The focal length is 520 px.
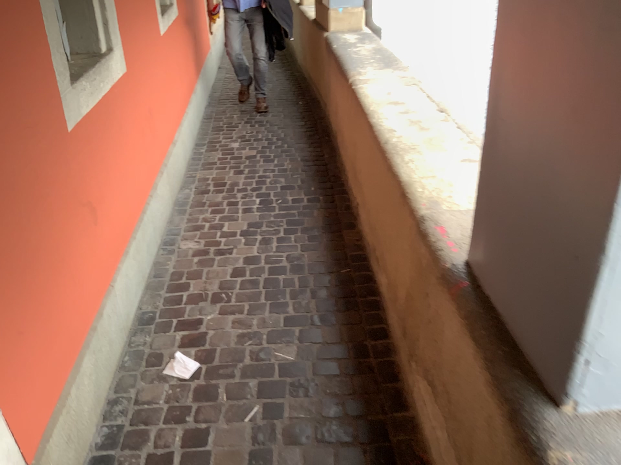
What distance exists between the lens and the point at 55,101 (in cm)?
159

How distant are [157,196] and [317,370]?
4.92 ft

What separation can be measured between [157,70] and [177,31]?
0.88 meters

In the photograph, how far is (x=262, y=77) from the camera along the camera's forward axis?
4867mm

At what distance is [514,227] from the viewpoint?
1.03 m

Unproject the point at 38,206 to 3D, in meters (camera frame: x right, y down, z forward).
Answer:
(-0.74, -0.07, 1.44)

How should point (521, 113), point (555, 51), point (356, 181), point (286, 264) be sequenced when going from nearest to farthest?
point (555, 51)
point (521, 113)
point (286, 264)
point (356, 181)

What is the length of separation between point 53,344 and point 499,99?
133 cm

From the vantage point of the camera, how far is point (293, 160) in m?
3.78

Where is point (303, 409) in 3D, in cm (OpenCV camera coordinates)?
(-1, 60, 175)

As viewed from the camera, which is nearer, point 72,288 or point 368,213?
point 72,288

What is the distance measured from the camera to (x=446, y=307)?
4.16ft

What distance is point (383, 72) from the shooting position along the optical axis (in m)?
3.21

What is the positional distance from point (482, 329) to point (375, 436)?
0.70 metres

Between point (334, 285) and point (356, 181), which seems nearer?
point (334, 285)

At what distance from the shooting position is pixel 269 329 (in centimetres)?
212

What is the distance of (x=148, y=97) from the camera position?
283cm

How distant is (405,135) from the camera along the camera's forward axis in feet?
7.15

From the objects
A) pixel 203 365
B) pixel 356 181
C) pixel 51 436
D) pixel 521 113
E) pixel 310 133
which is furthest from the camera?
pixel 310 133

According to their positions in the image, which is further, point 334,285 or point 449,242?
point 334,285

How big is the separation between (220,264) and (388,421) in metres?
1.22

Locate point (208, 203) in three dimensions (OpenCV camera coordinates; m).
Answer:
(-0.60, -0.18, 3.21)

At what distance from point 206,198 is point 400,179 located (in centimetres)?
173
